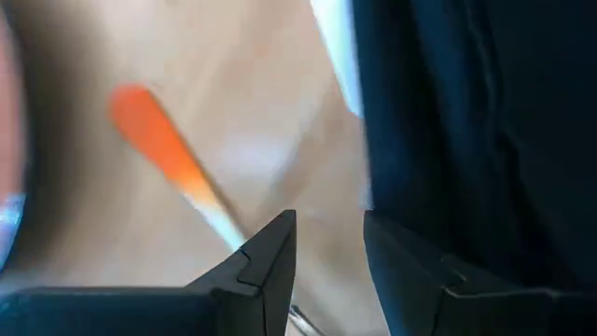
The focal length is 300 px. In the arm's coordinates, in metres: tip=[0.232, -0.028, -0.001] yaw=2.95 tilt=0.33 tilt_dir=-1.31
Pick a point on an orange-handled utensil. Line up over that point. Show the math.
Orange-handled utensil: pixel (163, 144)
Going straight down, the gripper lands at: (331, 214)
Gap right in the picture ≈ -0.074 m
Gap up in the picture ≈ 0.030 m
Picture right, in the arm's axes = (cos(yaw), sin(yaw)) = (cos(2.95), sin(2.95)) = (-0.982, 0.190)
Picture up, in the arm's axes = (-sin(yaw), cos(yaw)) = (-0.190, -0.982)
Move = gap right × picture right + gap up × picture up = -0.074 × (-0.982, 0.190) + 0.030 × (-0.190, -0.982) = (0.067, -0.044) m
Goal = tip + move = (0.232, -0.028) + (0.067, -0.044) = (0.299, -0.072) m
Length of the move = √(0.067² + (-0.044)²) = 0.080 m
Lined up before the move (within 0.02 m)? 0.080 ≥ 0.02, so no
